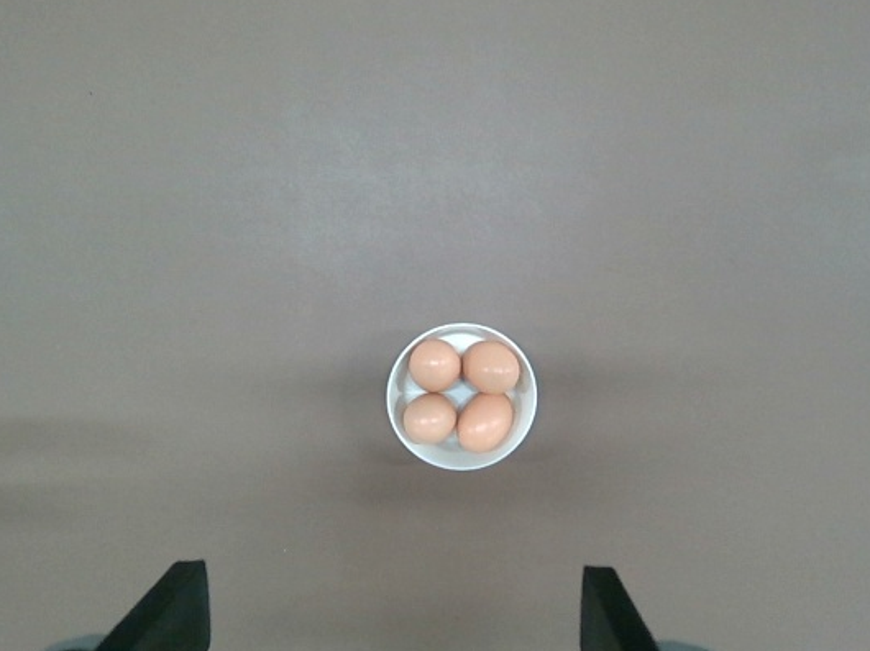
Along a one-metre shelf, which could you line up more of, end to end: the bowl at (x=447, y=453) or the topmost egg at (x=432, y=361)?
The topmost egg.

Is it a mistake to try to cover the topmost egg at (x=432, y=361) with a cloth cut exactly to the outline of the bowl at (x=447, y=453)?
No.

